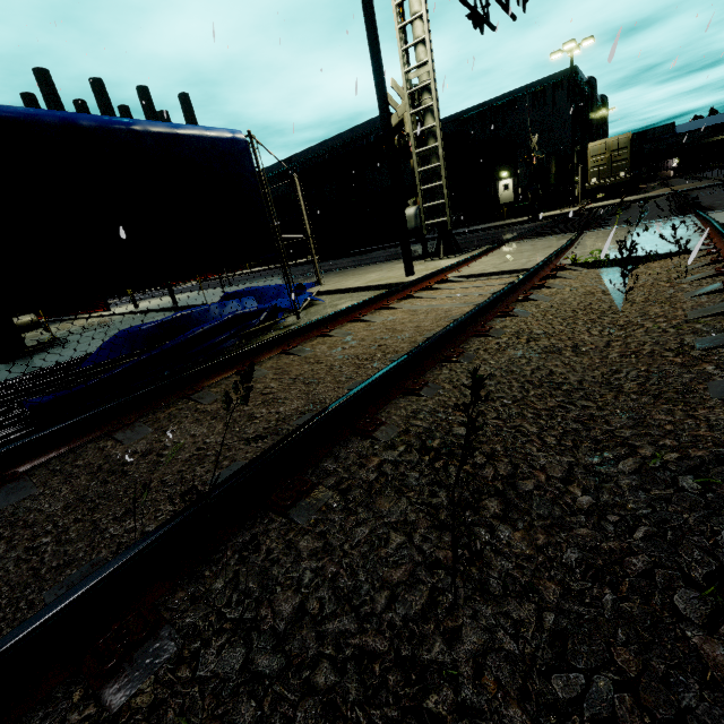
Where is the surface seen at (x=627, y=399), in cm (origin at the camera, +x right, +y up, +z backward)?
(155, -22, -212)

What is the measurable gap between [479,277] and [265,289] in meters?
5.55

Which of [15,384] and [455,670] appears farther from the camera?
[15,384]

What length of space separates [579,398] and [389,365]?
3.98 feet

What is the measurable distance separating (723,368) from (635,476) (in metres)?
1.18

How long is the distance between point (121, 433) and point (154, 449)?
1.71 ft

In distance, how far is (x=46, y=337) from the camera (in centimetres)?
1496

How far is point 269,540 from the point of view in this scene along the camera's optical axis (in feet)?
4.87

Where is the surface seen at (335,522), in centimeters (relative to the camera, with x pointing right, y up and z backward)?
(-11, -67, -152)

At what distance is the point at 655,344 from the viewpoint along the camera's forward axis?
8.86ft

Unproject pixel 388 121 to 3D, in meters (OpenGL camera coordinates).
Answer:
(0.57, 5.13, -7.73)

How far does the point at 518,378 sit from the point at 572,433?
2.20ft

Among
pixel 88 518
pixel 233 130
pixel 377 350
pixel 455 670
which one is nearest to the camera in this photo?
pixel 455 670

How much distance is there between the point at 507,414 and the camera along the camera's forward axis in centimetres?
215

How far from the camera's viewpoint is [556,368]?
8.73ft

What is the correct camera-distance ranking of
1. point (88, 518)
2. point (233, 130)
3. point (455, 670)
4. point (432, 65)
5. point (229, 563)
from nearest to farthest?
point (455, 670), point (229, 563), point (88, 518), point (233, 130), point (432, 65)

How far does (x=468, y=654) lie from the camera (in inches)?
41.4

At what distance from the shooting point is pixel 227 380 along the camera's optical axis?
3.70 meters

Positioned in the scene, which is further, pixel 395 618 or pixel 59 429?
pixel 59 429

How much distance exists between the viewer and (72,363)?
6.40 metres

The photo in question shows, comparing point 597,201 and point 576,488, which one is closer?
point 576,488

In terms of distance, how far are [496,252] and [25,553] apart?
34.0 ft

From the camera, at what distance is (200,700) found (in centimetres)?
100
